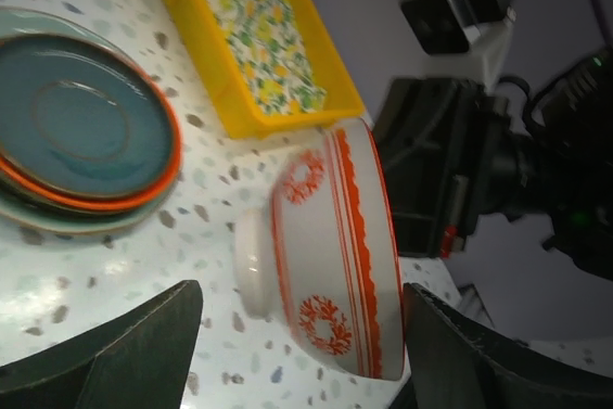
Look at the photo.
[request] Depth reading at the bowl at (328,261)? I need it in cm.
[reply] Approximately 13.7 cm.
